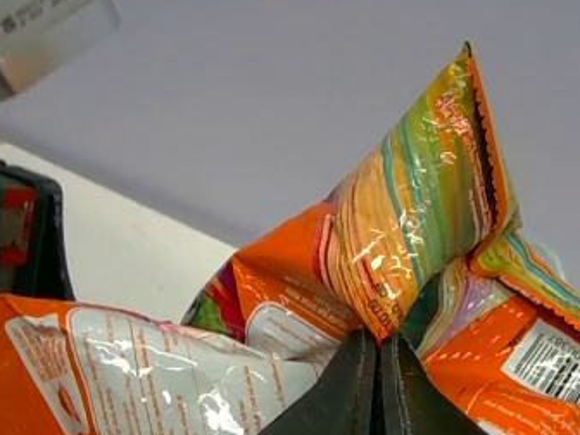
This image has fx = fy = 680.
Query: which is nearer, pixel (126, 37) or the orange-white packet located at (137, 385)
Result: The orange-white packet located at (137, 385)
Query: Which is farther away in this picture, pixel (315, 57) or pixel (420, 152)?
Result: Pixel (315, 57)
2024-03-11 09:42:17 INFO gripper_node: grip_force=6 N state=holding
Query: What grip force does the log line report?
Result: The log line reports a grip force of 6 N.
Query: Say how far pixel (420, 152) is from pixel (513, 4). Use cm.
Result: Around 30.0 cm
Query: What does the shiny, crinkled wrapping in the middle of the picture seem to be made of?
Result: Thin plastic film
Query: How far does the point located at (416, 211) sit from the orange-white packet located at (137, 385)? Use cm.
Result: Around 6.8 cm
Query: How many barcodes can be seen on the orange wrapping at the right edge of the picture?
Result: There is one barcode.
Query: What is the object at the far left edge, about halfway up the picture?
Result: A black container with something red inside
